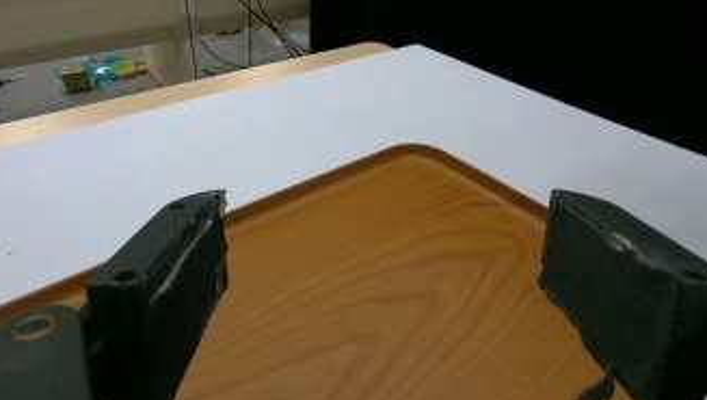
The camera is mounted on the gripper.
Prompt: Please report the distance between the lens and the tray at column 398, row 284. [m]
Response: around 0.308 metres

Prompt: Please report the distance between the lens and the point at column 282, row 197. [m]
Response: around 0.371 metres

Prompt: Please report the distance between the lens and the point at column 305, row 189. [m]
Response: around 0.384 metres

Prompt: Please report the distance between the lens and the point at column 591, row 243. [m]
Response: around 0.076 metres

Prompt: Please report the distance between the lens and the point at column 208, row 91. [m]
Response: around 0.645 metres

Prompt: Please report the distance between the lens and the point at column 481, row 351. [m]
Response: around 0.270 metres

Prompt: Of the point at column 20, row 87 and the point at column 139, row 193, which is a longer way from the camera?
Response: the point at column 20, row 87

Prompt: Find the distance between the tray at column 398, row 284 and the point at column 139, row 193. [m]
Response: around 0.228 metres

